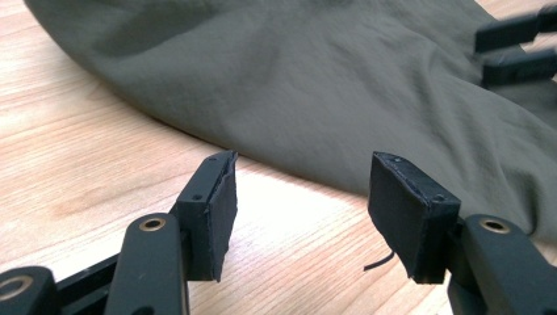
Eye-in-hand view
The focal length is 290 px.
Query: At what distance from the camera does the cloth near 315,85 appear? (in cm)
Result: 17.8
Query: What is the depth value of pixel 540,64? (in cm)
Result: 19.2
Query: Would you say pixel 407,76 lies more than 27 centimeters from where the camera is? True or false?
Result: False
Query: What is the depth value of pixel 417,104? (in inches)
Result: 7.7
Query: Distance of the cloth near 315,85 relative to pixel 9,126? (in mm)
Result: 158
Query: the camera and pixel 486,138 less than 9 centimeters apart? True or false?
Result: False
